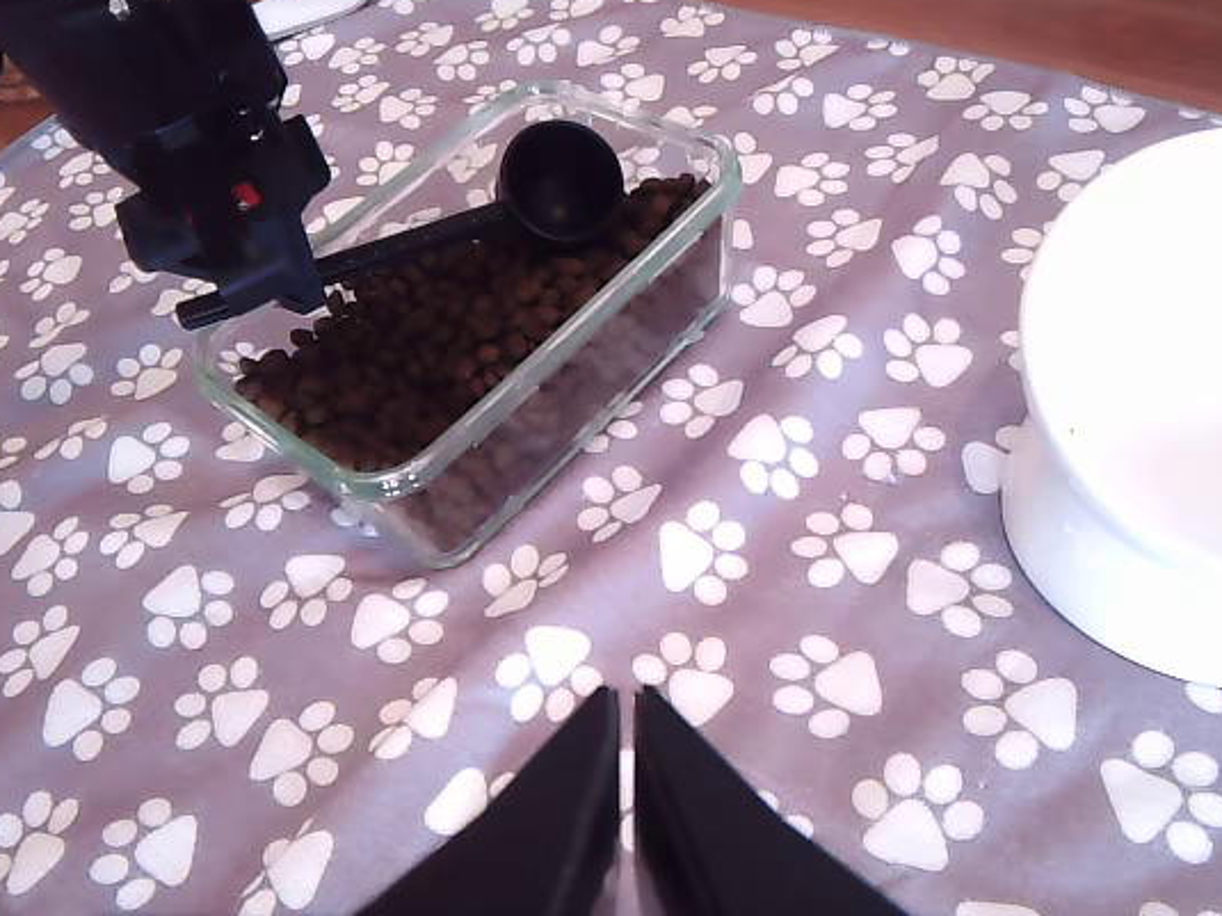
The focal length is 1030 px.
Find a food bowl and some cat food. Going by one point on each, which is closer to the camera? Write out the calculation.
Food bowl: pixel (1188, 384), depth ≈ 29.4 cm
Cat food: pixel (437, 325), depth ≈ 37.6 cm
Depths: 29.4 < 37.6
Closer to the camera: food bowl
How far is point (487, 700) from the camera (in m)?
0.319
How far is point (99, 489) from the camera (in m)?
0.412
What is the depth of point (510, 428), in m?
0.335
